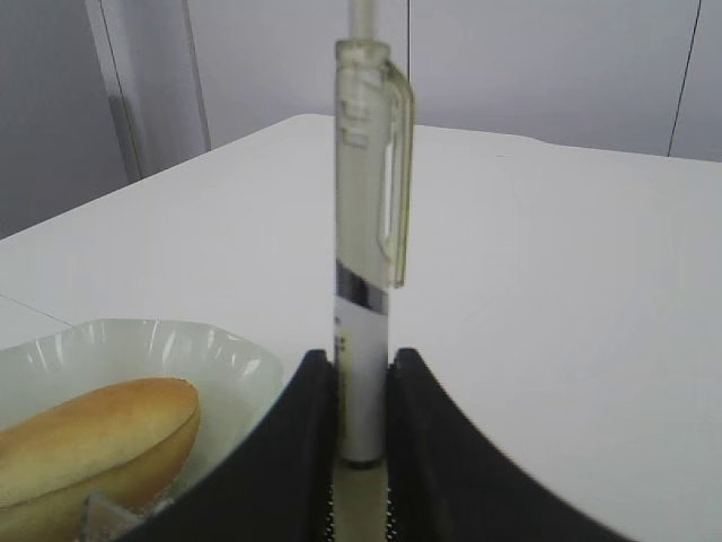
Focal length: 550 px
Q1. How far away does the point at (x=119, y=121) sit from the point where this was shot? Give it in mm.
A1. roughly 1405 millimeters

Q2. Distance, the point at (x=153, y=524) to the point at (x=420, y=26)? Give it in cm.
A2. roughly 94.5 centimeters

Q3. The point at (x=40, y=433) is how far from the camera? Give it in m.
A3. roughly 0.252 meters

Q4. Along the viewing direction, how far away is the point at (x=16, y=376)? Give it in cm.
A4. roughly 32.1 centimeters

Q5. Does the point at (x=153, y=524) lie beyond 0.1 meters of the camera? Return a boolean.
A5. false

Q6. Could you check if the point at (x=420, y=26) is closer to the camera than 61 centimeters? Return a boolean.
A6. false

